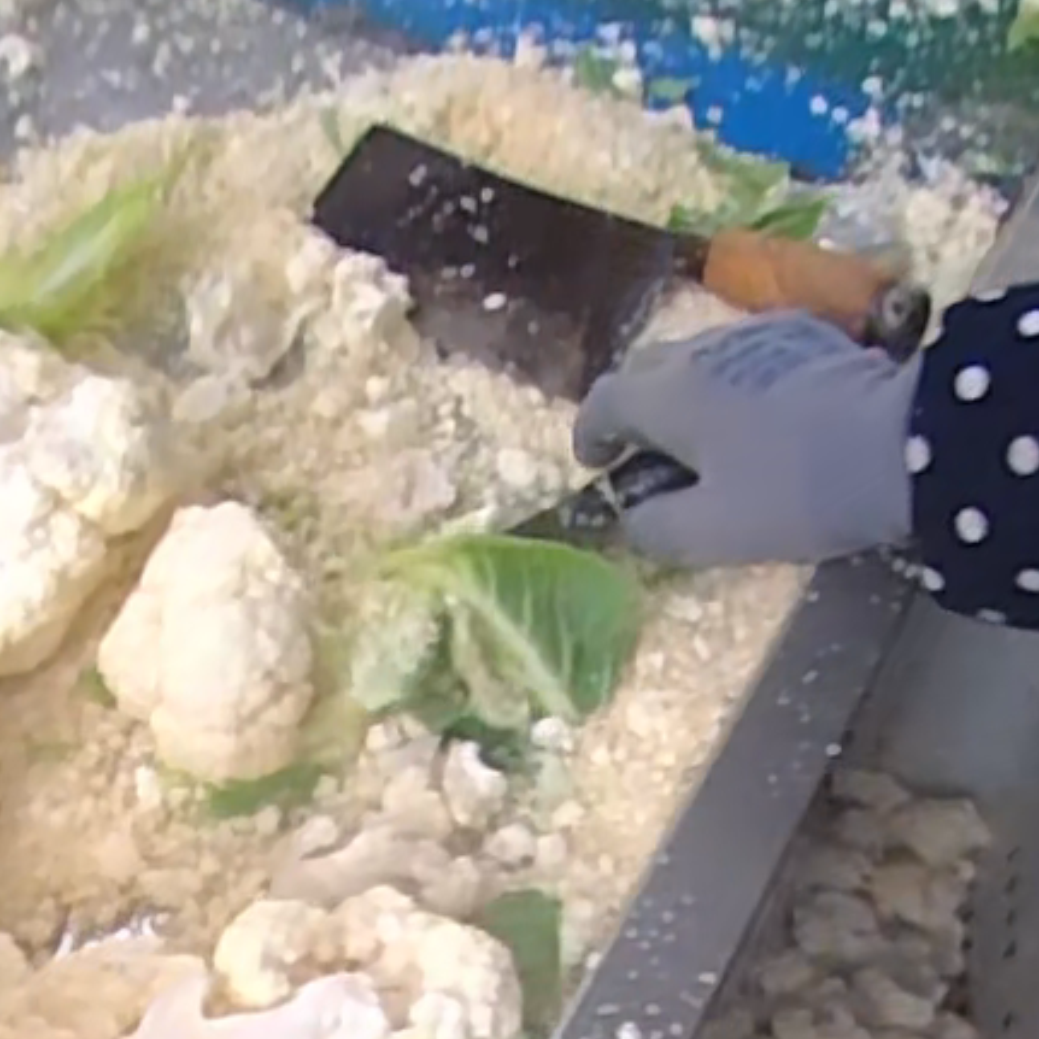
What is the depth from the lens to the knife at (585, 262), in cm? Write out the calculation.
Edges: (317, 193), (909, 355)
Actual size across the view ≈ 24.4 cm
Size in the image = sqrt((909 - 317)^2 + (355 - 193)^2) = 614 px
Focal length ≈ 1490 px
Distance from the camera = focal length * actual size / size in the image = 1490 * 24.4 / 614 = 59.2 cm
